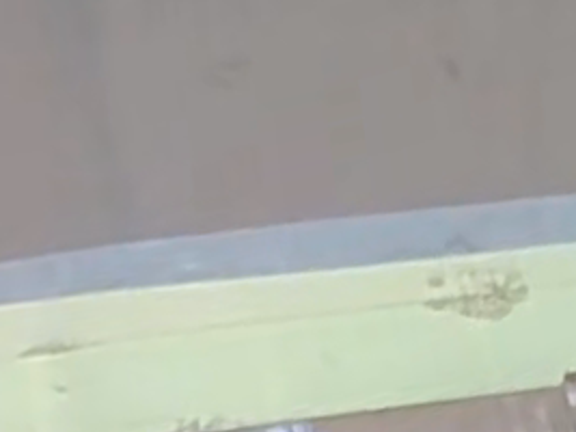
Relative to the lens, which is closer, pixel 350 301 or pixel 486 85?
pixel 350 301

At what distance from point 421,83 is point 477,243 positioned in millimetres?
45

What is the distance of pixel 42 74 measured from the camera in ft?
1.153

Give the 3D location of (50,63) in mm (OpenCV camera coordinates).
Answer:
(-57, -37, 353)

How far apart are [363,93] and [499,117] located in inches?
1.29

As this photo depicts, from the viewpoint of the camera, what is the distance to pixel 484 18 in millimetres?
365

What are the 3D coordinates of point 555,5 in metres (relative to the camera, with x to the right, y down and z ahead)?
(0.068, -0.053, 0.373)

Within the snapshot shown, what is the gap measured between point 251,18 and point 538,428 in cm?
15.6

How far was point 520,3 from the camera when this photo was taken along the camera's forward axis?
14.58 inches

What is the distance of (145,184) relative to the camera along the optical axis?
13.12 inches

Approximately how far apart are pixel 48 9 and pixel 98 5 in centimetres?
1.2

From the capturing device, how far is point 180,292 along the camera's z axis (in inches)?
12.52

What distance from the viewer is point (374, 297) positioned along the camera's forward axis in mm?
322

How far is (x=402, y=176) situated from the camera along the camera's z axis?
0.338 m

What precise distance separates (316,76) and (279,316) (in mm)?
65

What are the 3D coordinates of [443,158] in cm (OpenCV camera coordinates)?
(3.6, -1.3, 34.3)

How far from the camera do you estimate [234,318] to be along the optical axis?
0.317m

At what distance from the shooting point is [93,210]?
32.8 centimetres

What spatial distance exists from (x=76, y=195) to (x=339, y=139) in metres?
0.062
